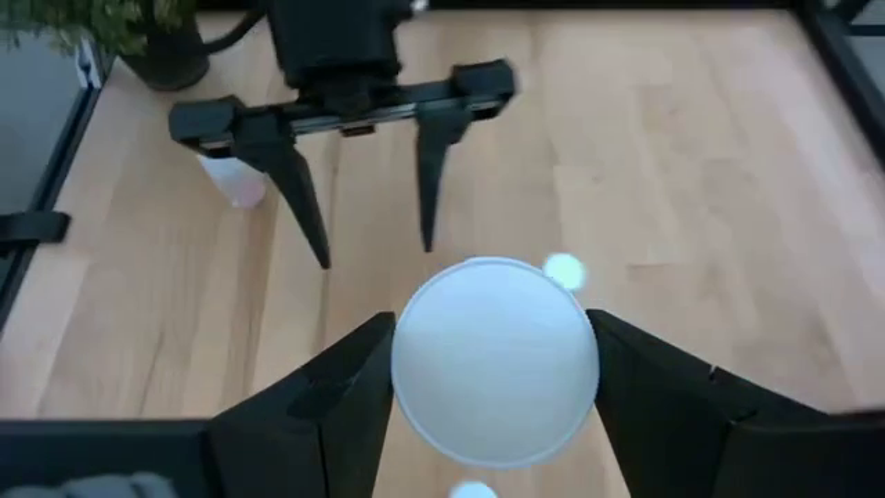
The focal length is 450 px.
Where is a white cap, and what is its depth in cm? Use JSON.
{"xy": [495, 357], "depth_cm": 9.6}
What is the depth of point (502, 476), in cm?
28.5
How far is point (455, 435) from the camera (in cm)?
9.4
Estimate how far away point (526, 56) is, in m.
0.455
